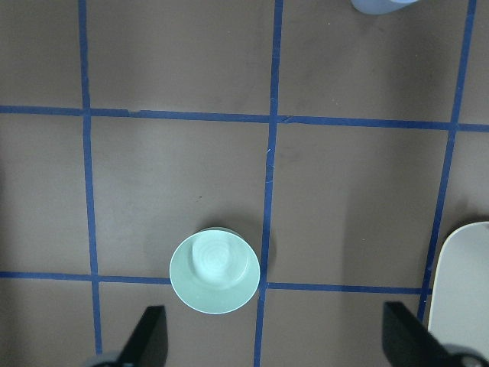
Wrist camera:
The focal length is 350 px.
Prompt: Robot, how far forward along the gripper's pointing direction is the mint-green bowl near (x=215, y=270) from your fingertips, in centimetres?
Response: approx. 34.7 cm

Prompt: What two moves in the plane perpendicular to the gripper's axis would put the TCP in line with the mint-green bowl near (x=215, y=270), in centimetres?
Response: left 5.8 cm, down 10.1 cm

